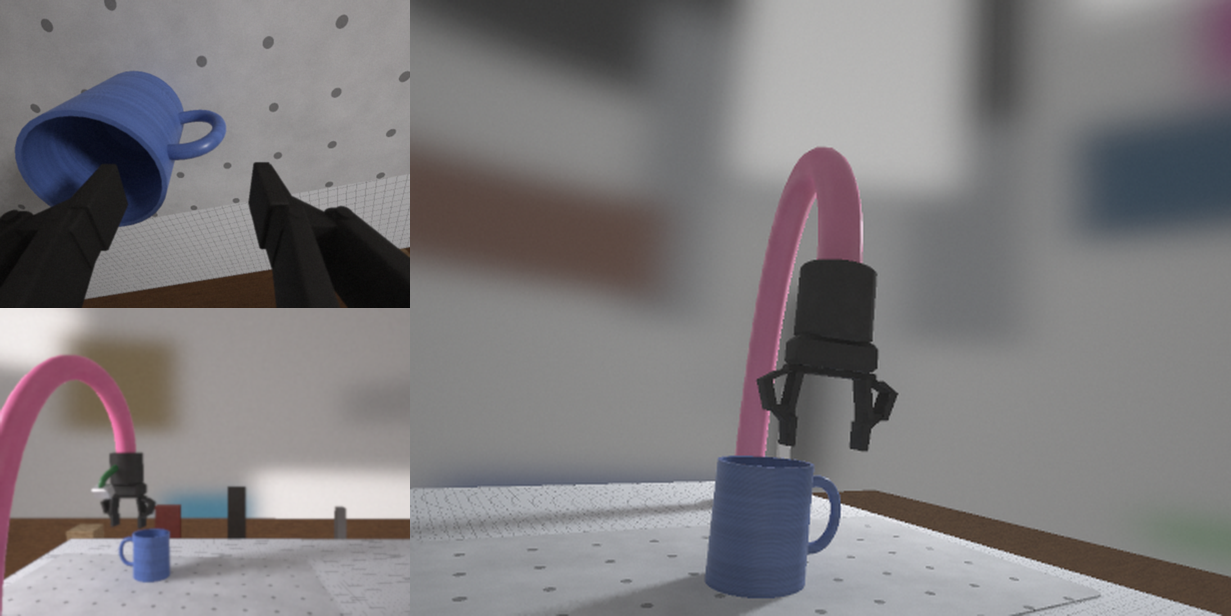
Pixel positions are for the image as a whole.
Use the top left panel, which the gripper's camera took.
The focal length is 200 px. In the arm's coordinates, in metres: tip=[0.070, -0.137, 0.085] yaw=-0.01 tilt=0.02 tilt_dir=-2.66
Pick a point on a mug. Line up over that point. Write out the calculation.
Mug: pixel (95, 143)
Spot straight below the gripper: (190, 156)
Gap right in the image ≈ -0.089 m
Gap up in the image ≈ -0.021 m, ignoring height (the point only appears above the landing spot because of the viewpoint)
Image right, in the arm's axes = (cos(yaw), sin(yaw)) = (cos(-0.01), sin(-0.01)) = (1.000, -0.010)
Image up, in the arm's axes = (-sin(yaw), cos(yaw)) = (0.010, 1.000)
Move = gap right · image right + gap up · image up = -0.089 · (1.000, -0.010) + (-0.021) · (0.010, 1.000) = (-0.089, -0.020) m
New position = tip + move = (0.070, -0.137) + (-0.089, -0.020) = (-0.019, -0.157) m
Length of the move = √((-0.089)² + (-0.020)²) = 0.091 m
Already lined up (within 0.02 m)? 0.091 ≥ 0.02, so no
